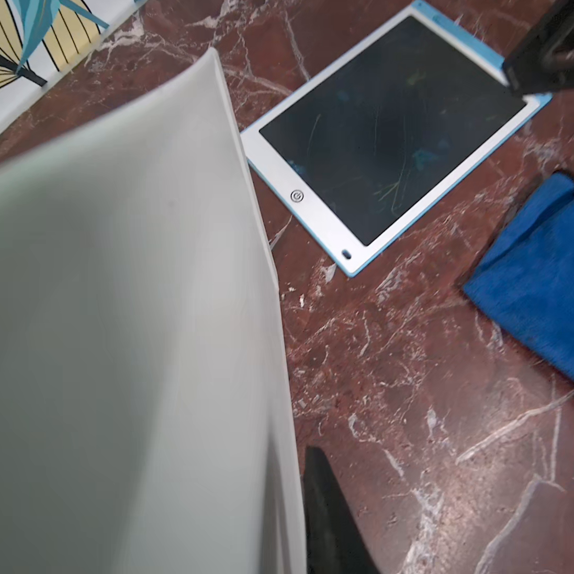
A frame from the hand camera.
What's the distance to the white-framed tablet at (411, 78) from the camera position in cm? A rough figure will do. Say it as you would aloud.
Thirty-nine centimetres
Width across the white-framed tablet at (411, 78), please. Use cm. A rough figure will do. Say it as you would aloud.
Nineteen centimetres
